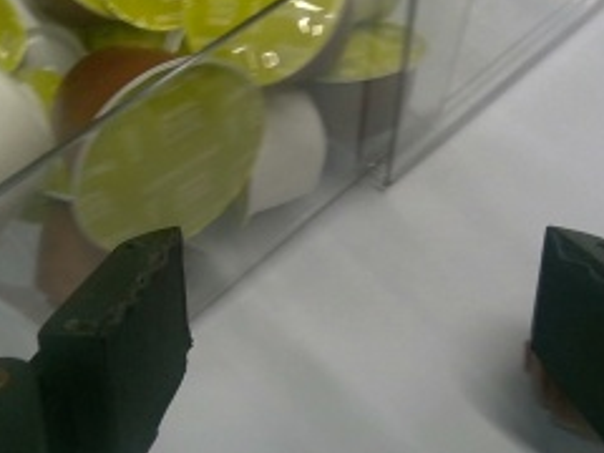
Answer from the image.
<question>I'd like the distance from the camera to the surface at (363, 184).</question>
<answer>216 mm</answer>
<question>Distance of the surface at (529, 280) from the lens?</question>
<answer>192 mm</answer>
<question>Which is further off, the surface at (587, 167) or the surface at (492, 439)?</question>
<answer>the surface at (587, 167)</answer>
<question>Depth of the surface at (522, 426) from the viewer?</question>
<answer>165 mm</answer>
<question>Going by depth from the camera, is the surface at (11, 129) the nearer one relative to the surface at (323, 240)? Write 1 for yes and 0 for no.</question>
<answer>1</answer>
<question>Based on this photo, what's the distance between the surface at (522, 426) and the surface at (11, 129)?</question>
<answer>168 mm</answer>
